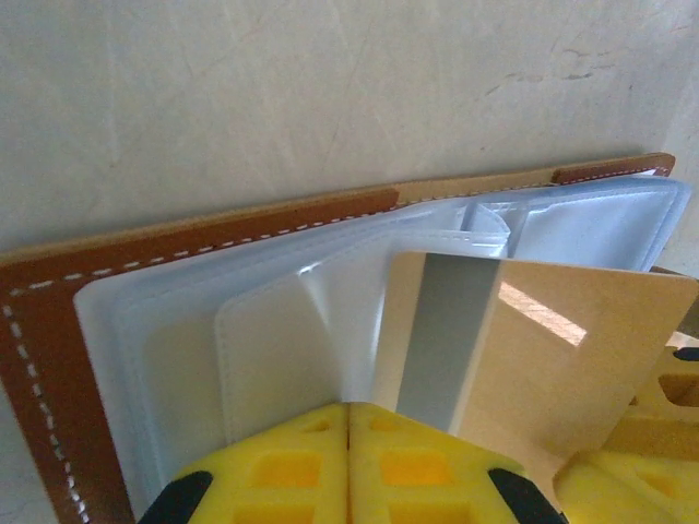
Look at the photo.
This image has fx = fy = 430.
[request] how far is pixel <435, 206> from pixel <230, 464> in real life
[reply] approximately 5.5 centimetres
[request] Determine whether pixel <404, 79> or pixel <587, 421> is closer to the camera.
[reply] pixel <404, 79>
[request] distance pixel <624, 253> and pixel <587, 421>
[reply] approximately 6.4 centimetres
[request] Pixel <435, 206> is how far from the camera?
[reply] approximately 7.9 centimetres
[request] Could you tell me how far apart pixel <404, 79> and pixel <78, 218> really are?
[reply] approximately 4.9 centimetres
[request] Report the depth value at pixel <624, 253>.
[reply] approximately 12.7 centimetres
